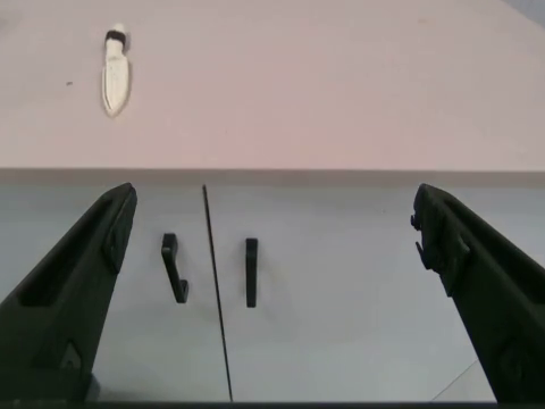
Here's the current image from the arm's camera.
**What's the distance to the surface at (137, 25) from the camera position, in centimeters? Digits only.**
44

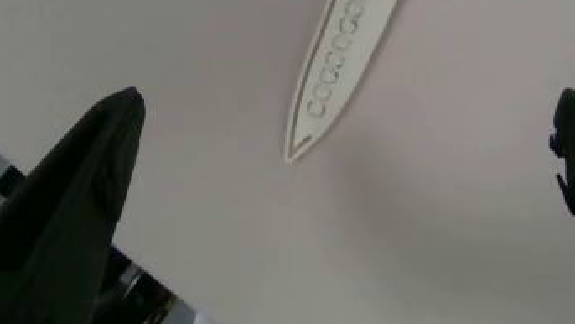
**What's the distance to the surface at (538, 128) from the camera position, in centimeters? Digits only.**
20

